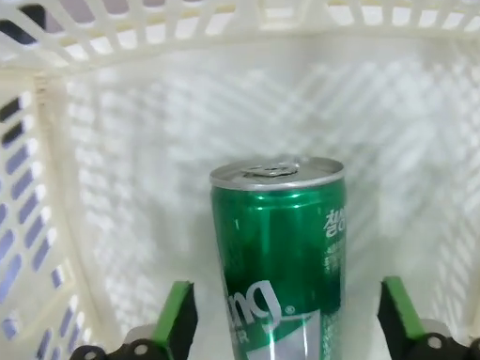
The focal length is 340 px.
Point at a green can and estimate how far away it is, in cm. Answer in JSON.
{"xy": [279, 276], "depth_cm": 10.4}
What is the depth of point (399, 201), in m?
0.159
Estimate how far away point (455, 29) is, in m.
0.121
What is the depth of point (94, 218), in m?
0.161
